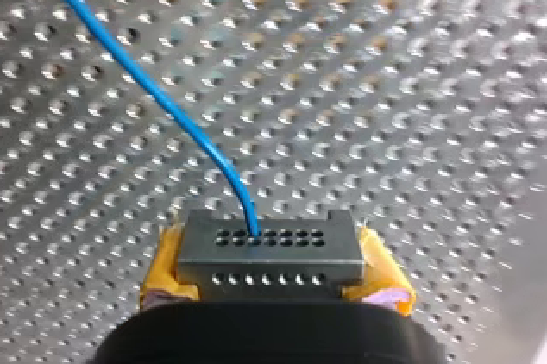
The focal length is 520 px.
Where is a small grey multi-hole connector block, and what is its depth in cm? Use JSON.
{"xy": [292, 264], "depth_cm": 11.3}
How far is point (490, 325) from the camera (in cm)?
36.4
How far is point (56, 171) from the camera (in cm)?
30.3
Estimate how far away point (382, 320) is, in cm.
8.1
